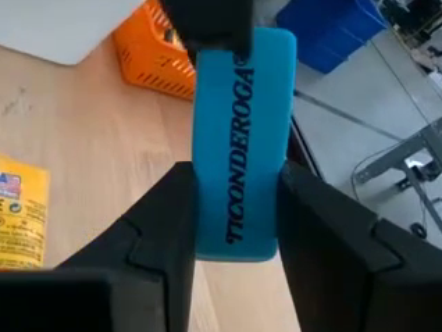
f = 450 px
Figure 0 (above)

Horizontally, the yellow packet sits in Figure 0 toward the left.
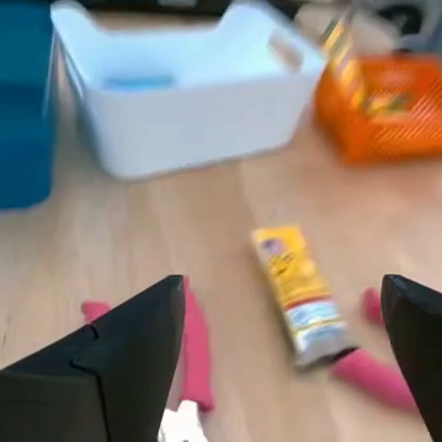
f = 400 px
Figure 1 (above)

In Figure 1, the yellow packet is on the right.
